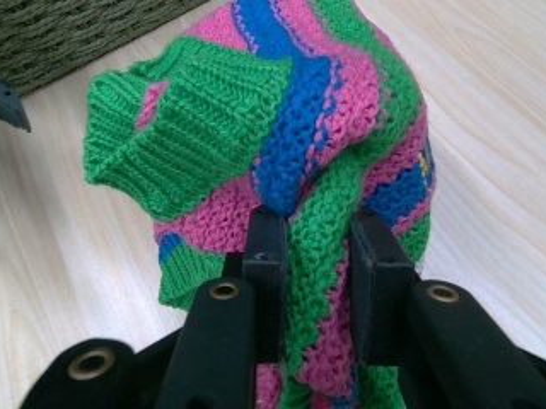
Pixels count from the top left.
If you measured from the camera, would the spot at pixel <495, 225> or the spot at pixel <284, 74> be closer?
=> The spot at pixel <284, 74>
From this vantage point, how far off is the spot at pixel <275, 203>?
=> 93 millimetres
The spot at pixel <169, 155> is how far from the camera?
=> 98 millimetres
